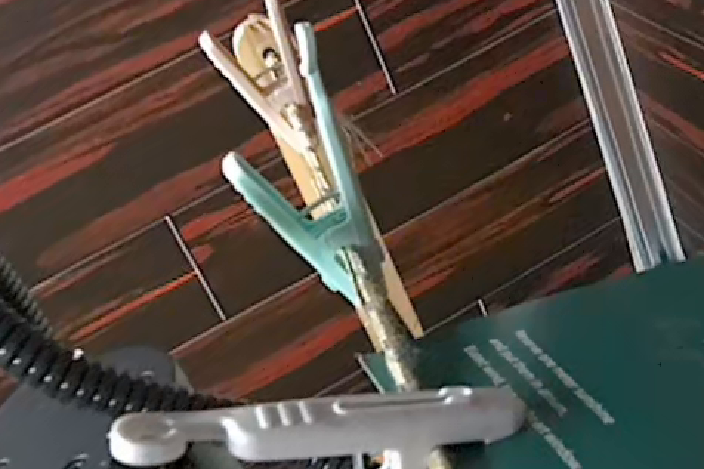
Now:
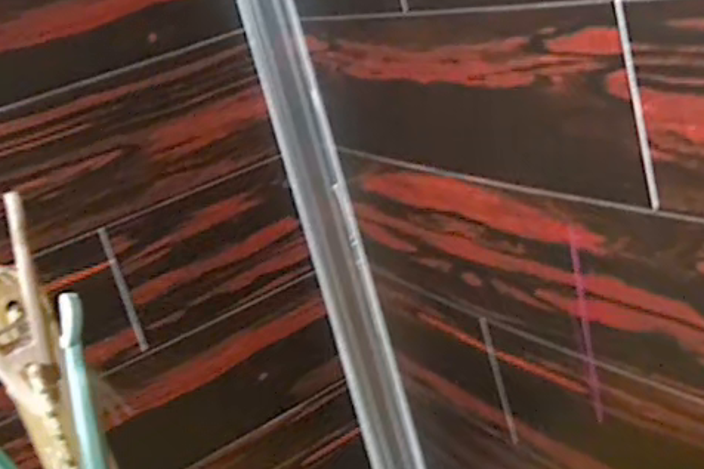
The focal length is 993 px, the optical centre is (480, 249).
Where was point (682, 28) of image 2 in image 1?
out of view
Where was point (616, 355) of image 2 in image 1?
out of view
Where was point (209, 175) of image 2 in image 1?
out of view
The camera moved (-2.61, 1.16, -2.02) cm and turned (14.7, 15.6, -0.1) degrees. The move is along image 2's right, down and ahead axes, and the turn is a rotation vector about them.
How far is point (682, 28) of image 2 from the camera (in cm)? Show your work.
Match in image 1: out of view, so can't triangulate
Estimated depth ≈ 49.5 cm
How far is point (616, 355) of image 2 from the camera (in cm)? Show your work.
Match in image 1: out of view, so can't triangulate
Estimated depth ≈ 65.3 cm
